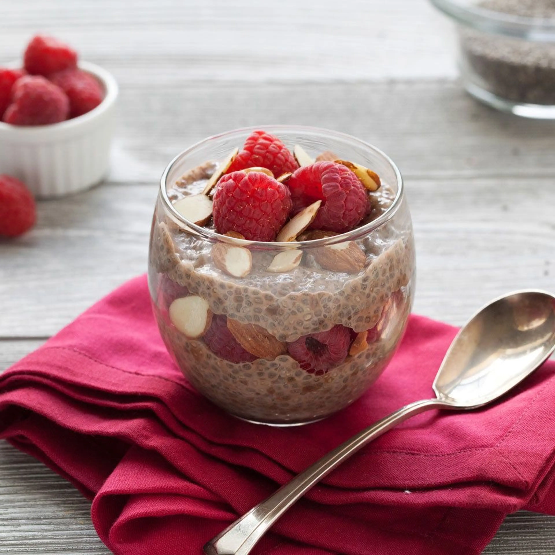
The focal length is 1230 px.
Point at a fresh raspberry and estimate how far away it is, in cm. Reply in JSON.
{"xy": [251, 205], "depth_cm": 34.2}
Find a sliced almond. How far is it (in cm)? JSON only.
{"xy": [256, 340], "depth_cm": 34.2}
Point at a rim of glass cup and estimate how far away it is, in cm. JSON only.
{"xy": [290, 245], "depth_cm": 33.3}
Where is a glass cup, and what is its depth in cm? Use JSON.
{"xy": [286, 294], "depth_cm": 33.7}
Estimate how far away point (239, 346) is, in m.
0.34
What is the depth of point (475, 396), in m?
0.38
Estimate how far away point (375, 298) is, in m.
0.35
